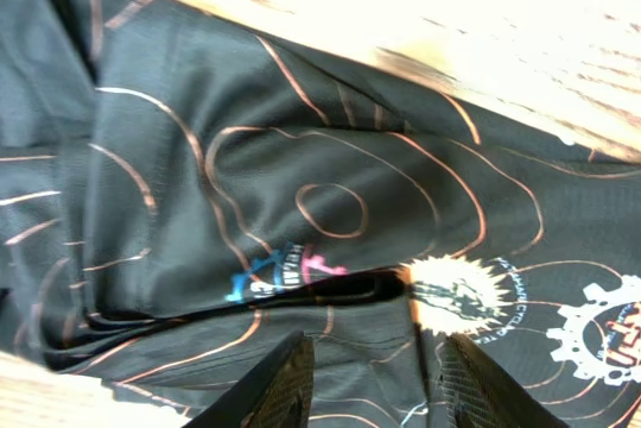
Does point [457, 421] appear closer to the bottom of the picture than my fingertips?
yes
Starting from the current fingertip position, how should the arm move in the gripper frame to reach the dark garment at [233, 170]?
0.044 meters to the left, 0.034 meters up and 0.041 meters forward
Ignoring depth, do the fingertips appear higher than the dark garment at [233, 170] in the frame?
no
